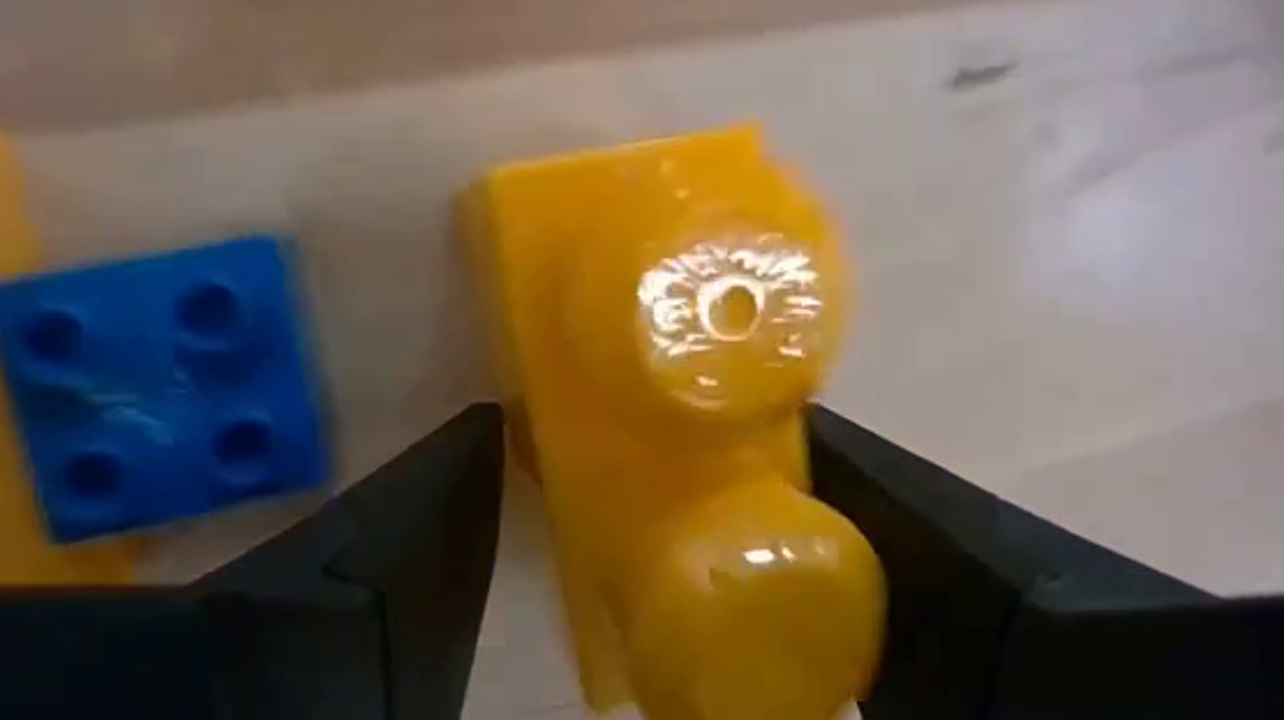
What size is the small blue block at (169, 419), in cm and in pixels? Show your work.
Actual span ≈ 3.1 cm
Endpoints: (133, 258), (191, 517)
Span in the image = √((191 - 133)² + (517 - 258)²) = 265 px
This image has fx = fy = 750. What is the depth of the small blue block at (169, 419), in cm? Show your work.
Depth = focal length · actual span / span in the image = 750 · 3.1 / 265 = 8.8 cm
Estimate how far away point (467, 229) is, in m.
0.112
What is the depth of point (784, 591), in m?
0.068
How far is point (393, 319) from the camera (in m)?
0.111
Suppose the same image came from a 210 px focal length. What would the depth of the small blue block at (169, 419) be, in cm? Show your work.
Depth = focal length · actual span / span in the image = 210 · 3.1 / 265 = 2.5 cm
